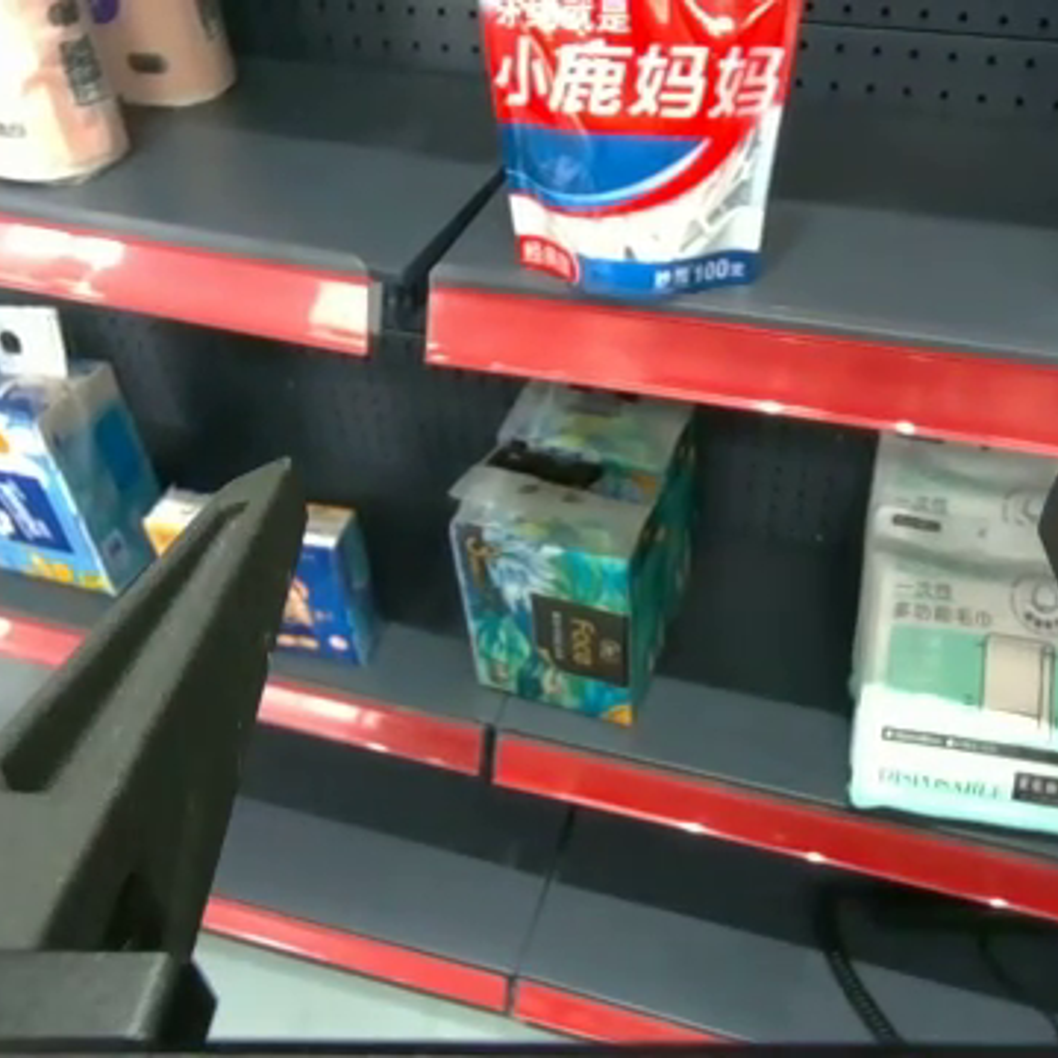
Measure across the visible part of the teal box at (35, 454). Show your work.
Real size: about 18.6 cm
Edges: (3, 375), (92, 590)
Size in pixels = sqrt((92 - 3)^2 + (590 - 375)^2) = 233 px
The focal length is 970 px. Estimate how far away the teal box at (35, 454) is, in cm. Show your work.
Depth = focal length * real size / size in pixels = 970 * 18.6 / 233 = 77.4 cm
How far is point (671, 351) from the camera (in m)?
0.48
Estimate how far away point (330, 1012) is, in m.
1.05
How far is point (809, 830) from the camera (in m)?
0.71
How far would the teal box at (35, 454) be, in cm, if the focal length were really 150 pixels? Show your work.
Depth = focal length * real size / size in pixels = 150 * 18.6 / 233 = 12.0 cm
